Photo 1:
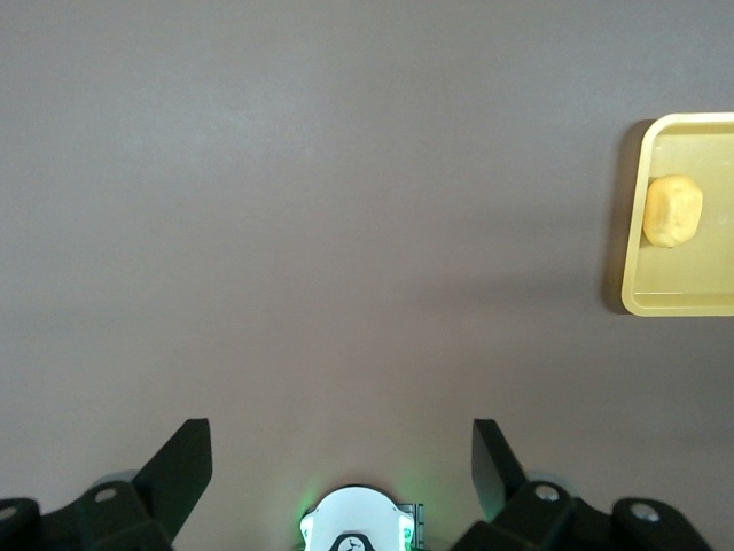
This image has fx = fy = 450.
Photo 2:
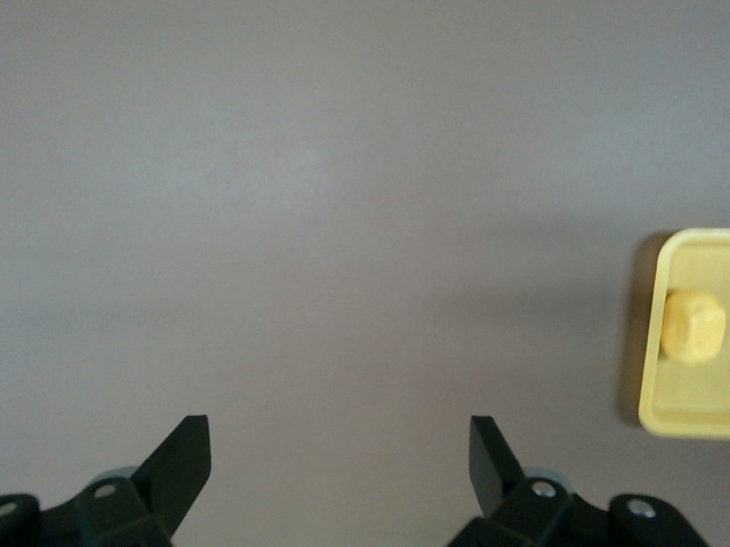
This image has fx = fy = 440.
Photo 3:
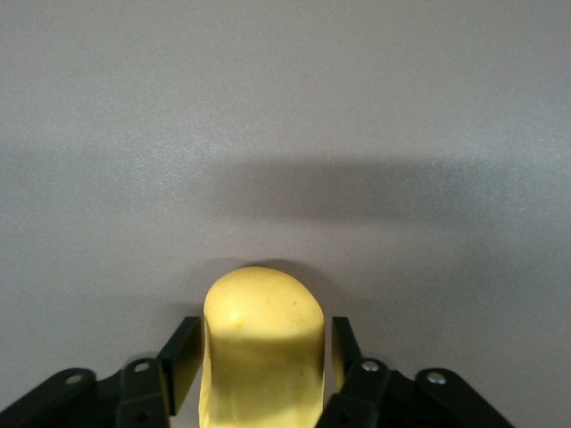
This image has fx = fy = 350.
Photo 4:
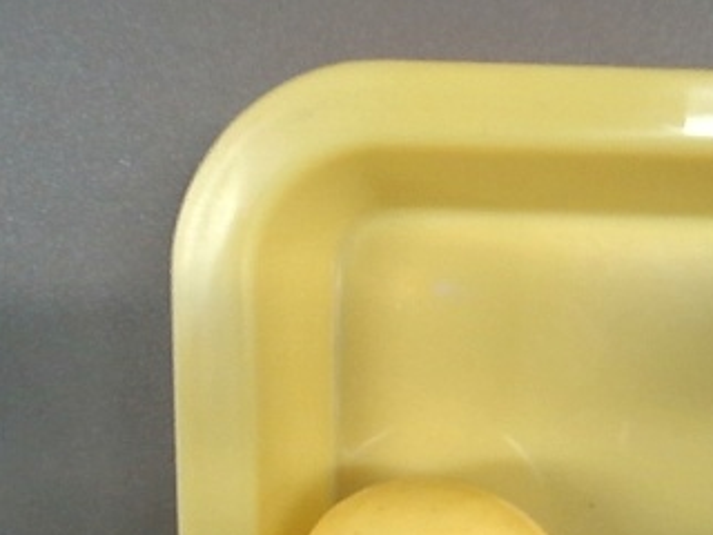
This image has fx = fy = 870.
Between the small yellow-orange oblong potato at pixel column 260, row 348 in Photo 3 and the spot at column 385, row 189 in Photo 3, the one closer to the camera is the small yellow-orange oblong potato at pixel column 260, row 348 in Photo 3.
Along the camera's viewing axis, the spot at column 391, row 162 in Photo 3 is 16cm out.
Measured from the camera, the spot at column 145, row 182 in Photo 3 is 16cm away.
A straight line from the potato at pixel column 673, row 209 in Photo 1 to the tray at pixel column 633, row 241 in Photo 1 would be 6cm long.
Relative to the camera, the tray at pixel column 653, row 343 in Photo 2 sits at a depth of 55cm.
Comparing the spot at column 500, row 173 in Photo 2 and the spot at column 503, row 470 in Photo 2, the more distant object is the spot at column 500, row 173 in Photo 2.
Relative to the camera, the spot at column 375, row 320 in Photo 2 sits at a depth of 59cm.
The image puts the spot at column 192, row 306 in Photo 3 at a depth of 17cm.
